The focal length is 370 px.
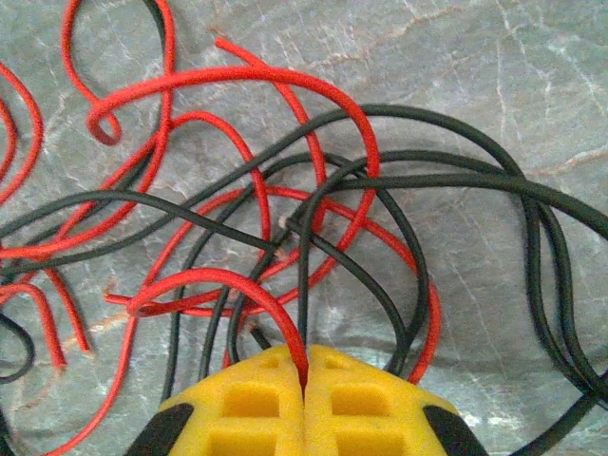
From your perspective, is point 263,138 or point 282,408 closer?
point 282,408

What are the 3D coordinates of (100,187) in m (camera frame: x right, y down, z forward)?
(-0.086, -0.015, 0.152)

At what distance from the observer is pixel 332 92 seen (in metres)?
0.093

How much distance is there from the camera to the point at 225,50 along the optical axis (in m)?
0.134

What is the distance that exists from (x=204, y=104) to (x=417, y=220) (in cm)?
8.8

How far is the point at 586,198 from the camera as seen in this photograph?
10.3 centimetres

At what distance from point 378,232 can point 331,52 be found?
0.201 feet

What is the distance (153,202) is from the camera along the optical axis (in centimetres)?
11.5

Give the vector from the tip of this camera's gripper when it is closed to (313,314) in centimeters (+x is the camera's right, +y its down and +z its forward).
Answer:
(0.1, -0.4, 3.5)

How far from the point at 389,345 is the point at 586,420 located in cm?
5.7

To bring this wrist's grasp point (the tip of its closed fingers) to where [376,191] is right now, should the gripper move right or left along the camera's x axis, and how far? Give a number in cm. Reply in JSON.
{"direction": "right", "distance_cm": 2.0}

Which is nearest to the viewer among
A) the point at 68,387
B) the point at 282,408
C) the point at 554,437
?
the point at 282,408

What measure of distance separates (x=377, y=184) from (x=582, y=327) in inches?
2.80

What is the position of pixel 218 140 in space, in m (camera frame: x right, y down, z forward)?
(-0.033, -0.031, 0.137)

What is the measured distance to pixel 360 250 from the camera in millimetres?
122

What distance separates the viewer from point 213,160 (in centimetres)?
13.8

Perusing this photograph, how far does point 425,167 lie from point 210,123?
0.258ft

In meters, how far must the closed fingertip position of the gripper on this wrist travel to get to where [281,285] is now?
0.042

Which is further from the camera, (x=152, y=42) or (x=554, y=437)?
(x=152, y=42)

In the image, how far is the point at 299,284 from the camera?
0.111 meters

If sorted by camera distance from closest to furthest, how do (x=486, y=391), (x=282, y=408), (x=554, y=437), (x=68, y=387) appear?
(x=282, y=408) → (x=554, y=437) → (x=486, y=391) → (x=68, y=387)

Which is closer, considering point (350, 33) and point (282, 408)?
point (282, 408)

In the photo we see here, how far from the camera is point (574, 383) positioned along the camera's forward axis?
10.3cm

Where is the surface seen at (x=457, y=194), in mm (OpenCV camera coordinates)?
(45, -9, 113)

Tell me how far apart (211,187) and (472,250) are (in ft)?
0.287

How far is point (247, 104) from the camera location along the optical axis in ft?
0.435

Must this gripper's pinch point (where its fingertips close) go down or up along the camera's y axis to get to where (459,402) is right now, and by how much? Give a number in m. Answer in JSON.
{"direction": "down", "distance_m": 0.020}
